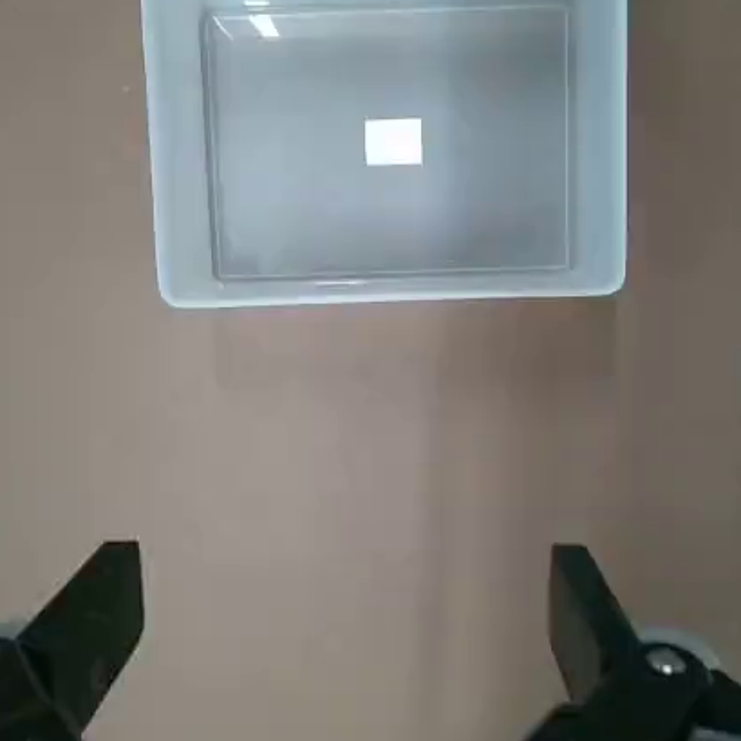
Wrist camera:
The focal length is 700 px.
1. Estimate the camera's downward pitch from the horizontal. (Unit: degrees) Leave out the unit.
80
